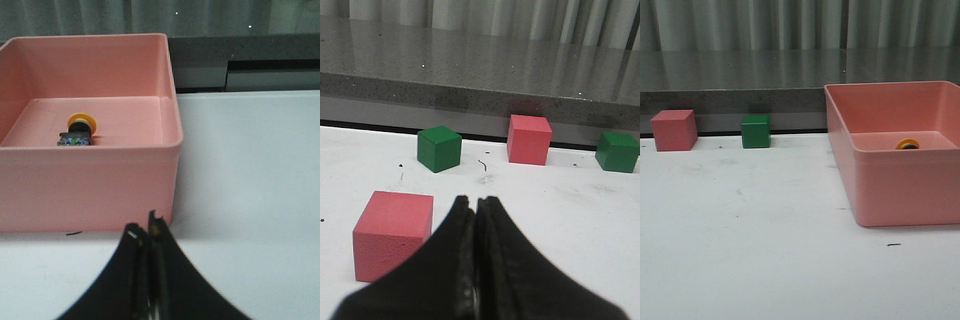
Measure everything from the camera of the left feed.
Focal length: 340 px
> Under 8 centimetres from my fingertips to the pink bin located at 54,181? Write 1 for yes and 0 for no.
0
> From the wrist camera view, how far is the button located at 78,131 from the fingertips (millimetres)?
324 millimetres in a straight line.
